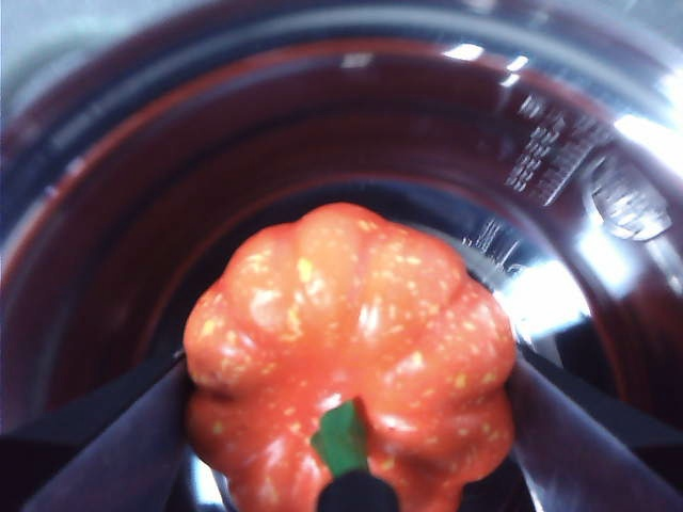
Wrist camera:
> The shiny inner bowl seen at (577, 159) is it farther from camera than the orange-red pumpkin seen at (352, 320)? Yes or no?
yes
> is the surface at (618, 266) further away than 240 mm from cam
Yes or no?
no
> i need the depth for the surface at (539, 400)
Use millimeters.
112 mm
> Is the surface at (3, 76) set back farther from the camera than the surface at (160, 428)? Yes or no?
yes
